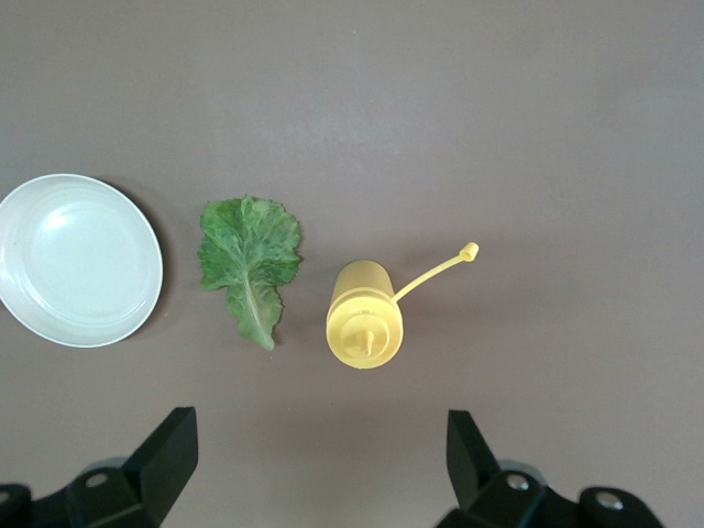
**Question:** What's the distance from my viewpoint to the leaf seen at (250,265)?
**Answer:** approximately 47.8 cm

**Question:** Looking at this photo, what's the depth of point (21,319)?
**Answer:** approximately 48.6 cm

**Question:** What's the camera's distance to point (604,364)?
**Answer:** approximately 51.1 cm

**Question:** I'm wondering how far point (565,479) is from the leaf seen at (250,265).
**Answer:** approximately 47.9 cm

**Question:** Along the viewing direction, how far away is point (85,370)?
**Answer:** approximately 52.4 cm

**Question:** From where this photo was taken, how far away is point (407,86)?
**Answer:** approximately 45.6 cm

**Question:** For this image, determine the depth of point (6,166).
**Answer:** approximately 47.9 cm

